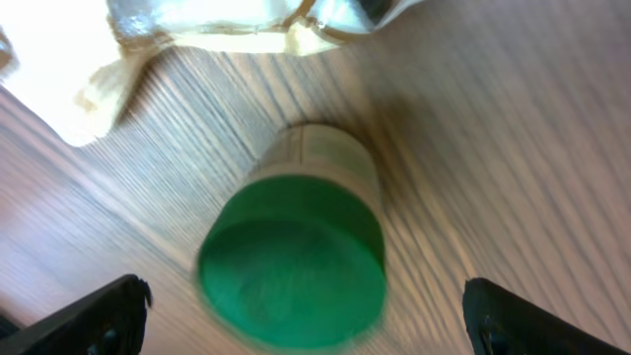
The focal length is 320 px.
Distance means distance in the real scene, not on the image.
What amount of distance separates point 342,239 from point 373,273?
0.015 m

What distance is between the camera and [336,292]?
103mm

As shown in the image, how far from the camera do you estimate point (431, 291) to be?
0.673 ft

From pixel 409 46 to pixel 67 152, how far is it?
20.7cm

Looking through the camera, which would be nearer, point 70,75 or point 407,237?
point 70,75

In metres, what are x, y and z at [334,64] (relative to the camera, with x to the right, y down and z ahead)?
(0.010, -0.053, 0.152)

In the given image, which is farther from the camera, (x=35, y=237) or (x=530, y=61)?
(x=35, y=237)

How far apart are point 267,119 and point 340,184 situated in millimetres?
74

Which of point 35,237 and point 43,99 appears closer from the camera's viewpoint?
point 43,99

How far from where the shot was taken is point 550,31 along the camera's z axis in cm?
13.4

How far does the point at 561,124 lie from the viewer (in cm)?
15.0

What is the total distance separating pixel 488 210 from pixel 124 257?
24.3cm

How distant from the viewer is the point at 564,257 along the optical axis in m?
0.181

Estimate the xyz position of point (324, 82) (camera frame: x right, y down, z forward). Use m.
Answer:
(0.006, -0.046, 0.156)

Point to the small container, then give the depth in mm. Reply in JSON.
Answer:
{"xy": [291, 261], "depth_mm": 100}

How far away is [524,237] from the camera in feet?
0.587

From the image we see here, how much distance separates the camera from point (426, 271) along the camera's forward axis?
199 mm

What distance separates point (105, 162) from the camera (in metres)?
0.195
